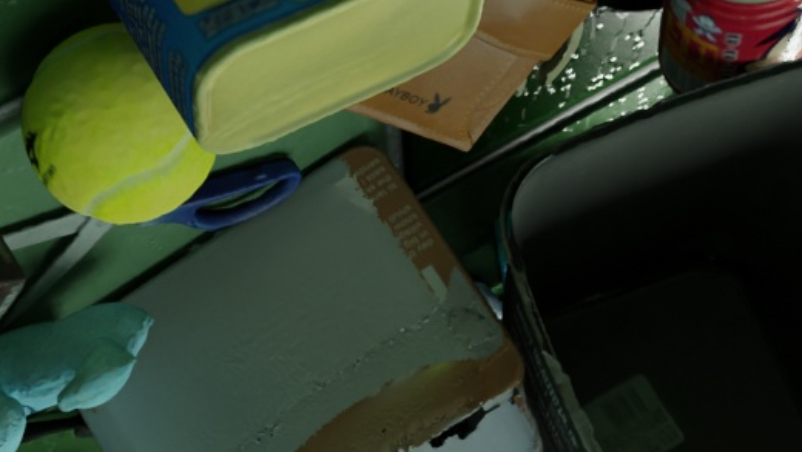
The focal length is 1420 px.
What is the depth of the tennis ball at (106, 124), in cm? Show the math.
Edge pixels: (51, 50), (167, 214)
Real size ≈ 6.6 cm
Apparent size = √((167 − 51)² + (214 − 50)²) = 201 px
Depth = focal length × real size / apparent size = 1420 × 6.6 / 201 = 46.6 cm
